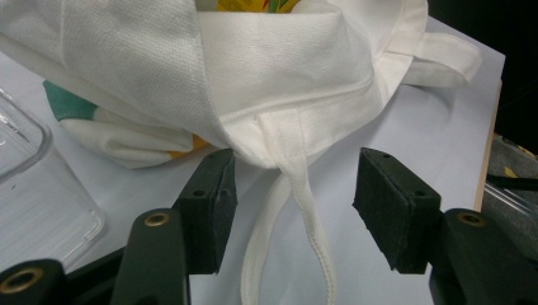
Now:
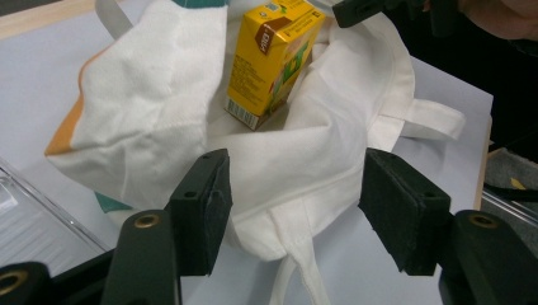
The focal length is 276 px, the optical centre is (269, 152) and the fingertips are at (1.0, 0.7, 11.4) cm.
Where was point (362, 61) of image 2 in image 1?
out of view
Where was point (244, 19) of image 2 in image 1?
out of view
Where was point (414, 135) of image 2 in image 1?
[421, 83]
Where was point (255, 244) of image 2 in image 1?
[240, 147]
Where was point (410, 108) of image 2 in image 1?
[420, 43]
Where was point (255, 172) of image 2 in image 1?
[242, 58]
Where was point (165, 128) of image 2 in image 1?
out of view
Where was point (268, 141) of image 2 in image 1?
[261, 21]
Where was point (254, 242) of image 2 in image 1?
[239, 145]
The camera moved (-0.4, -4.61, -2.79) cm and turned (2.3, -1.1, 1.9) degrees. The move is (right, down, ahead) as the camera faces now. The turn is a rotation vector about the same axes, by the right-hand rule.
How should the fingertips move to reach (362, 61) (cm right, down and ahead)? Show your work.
In image 1: out of view, so can't triangulate
Estimated depth: about 31.2 cm
Right of the camera = (x - centre x) * depth / focal length = (362 - 269) * 31.2 / 276 = 10.5 cm
Down from the camera = (y - centre y) * depth / focal length = (61 - 152) * 31.2 / 276 = -10.3 cm
Offset = (right, down, depth) - fingertips = (10.5, -10.3, 31.2) - (1.0, 0.7, 11.4) = (9.5, -11.0, 19.8) cm
Between the fingers? no
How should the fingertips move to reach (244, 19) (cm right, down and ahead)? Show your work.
In image 1: out of view, so can't triangulate
Estimated depth: about 20.4 cm
Right of the camera = (x - centre x) * depth / focal length = (244 - 269) * 20.4 / 276 = -1.8 cm
Down from the camera = (y - centre y) * depth / focal length = (19 - 152) * 20.4 / 276 = -9.8 cm
Offset = (right, down, depth) - fingertips = (-1.8, -9.8, 20.4) - (1.0, 0.7, 11.4) = (-2.8, -10.5, 9.0) cm
Between the fingers? no
